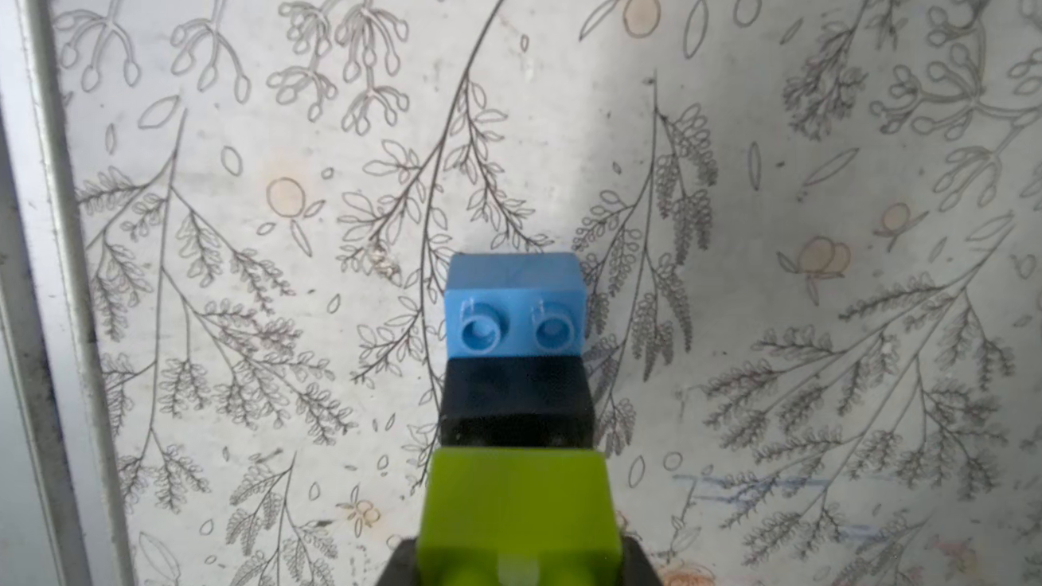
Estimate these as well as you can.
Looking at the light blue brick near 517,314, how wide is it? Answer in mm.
32
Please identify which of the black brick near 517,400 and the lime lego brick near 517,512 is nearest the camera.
lime lego brick
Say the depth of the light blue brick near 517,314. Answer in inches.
4.8
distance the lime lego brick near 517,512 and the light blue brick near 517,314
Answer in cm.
4.2
